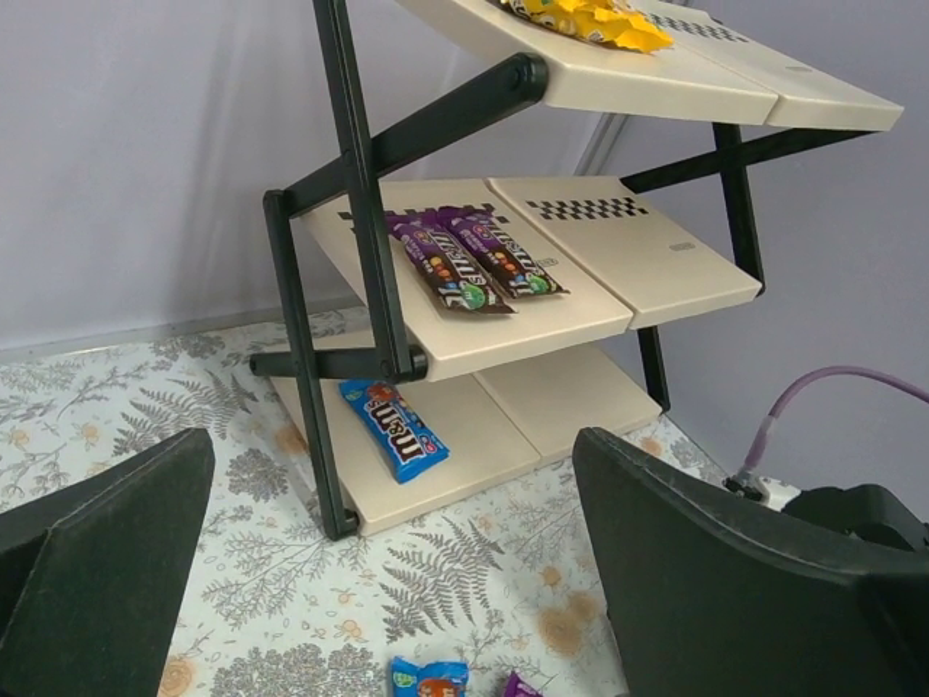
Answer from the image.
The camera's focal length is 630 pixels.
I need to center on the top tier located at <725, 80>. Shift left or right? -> right
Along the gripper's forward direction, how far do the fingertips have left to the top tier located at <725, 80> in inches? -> 13.0 inches
